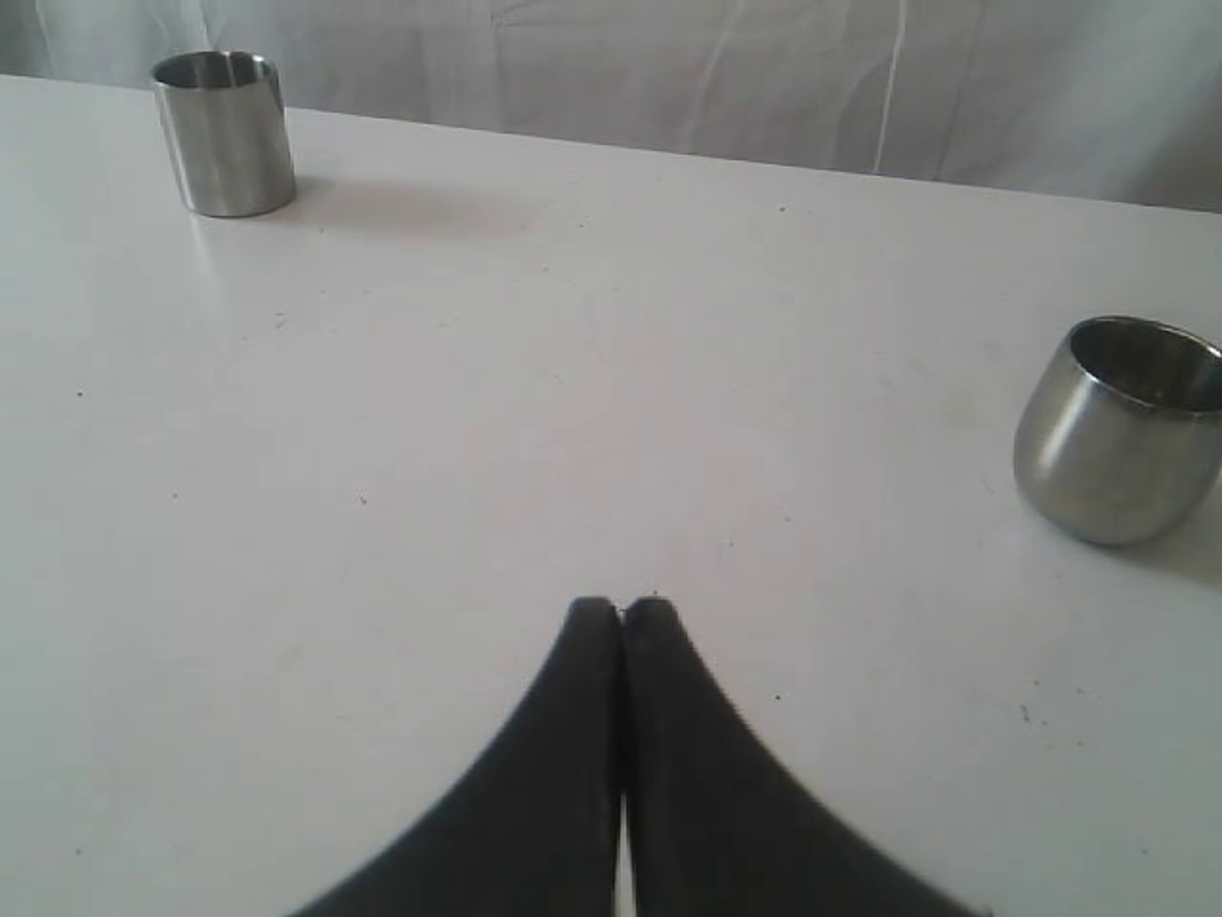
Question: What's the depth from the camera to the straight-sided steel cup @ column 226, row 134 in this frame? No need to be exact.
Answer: Close to 57 cm.

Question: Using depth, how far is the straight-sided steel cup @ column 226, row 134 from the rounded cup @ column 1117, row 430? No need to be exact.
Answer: Approximately 50 cm.

